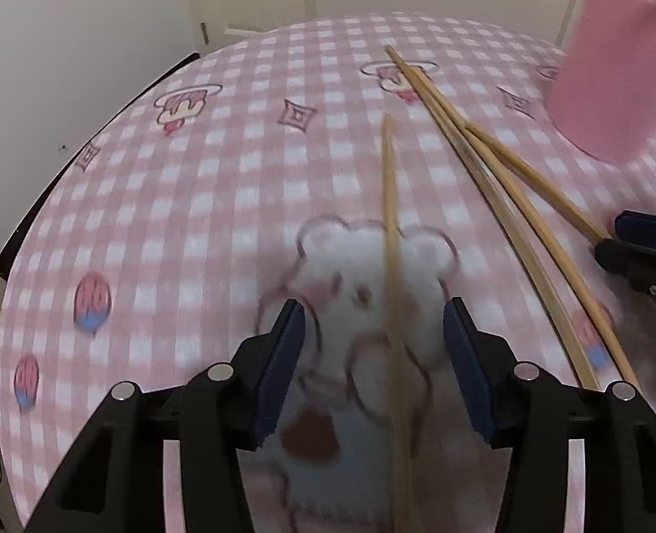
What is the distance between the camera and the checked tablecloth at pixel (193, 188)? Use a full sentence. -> The range from the camera to the checked tablecloth at pixel (193, 188) is 16.7 cm.
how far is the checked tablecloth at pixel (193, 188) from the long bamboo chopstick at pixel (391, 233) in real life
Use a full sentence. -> Between the long bamboo chopstick at pixel (391, 233) and the checked tablecloth at pixel (193, 188), the distance is 10.3 cm.
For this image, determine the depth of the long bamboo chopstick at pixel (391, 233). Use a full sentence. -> The long bamboo chopstick at pixel (391, 233) is at a depth of 14.6 cm.
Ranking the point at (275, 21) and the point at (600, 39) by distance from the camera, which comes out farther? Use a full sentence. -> Of the point at (275, 21) and the point at (600, 39), the camera is farther from the point at (275, 21).
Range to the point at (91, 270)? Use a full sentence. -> The estimated depth of the point at (91, 270) from the camera is 14.8 cm.
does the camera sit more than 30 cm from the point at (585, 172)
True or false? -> False.
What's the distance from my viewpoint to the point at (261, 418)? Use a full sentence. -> The distance from the camera to the point at (261, 418) is 7.6 cm.
